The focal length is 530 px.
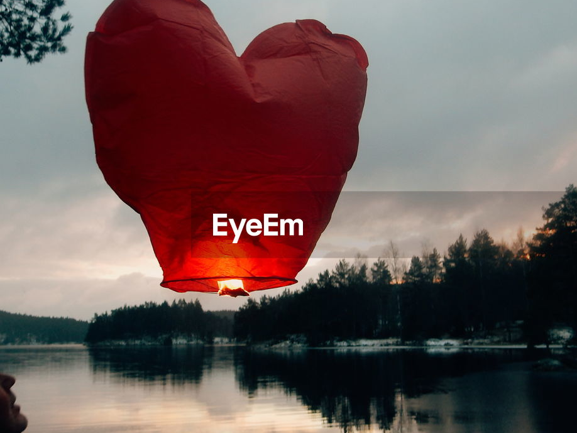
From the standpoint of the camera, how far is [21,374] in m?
29.0

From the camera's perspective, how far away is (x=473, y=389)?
16124mm

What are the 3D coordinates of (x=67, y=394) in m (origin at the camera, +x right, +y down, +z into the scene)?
(-7.68, 6.19, 18.77)

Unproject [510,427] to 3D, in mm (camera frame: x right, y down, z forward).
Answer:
(4344, 4127, 10150)

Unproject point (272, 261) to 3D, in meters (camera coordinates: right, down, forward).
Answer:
(-0.04, 0.11, 1.28)

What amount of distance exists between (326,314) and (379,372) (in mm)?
33093

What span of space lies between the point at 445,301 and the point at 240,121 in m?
55.4

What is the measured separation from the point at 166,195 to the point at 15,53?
2234 mm

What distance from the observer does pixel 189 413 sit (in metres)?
13.3

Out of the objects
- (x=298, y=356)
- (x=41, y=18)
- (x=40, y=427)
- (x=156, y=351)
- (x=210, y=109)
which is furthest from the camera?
(x=156, y=351)

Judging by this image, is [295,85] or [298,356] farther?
[298,356]

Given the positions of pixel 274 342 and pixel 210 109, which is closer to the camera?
pixel 210 109

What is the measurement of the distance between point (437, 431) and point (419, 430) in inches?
13.9

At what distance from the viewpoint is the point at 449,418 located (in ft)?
37.0

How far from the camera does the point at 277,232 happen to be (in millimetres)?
1248

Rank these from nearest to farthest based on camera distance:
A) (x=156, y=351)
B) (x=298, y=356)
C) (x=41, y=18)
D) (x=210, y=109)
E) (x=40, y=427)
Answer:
(x=210, y=109) < (x=41, y=18) < (x=40, y=427) < (x=298, y=356) < (x=156, y=351)

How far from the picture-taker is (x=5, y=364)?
136ft

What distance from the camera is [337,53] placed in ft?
4.06

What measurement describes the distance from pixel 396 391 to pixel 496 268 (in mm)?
40292

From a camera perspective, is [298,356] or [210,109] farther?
[298,356]

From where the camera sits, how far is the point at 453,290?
51885 mm

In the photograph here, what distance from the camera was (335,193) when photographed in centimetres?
124

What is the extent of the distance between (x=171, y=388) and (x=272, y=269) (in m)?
19.9
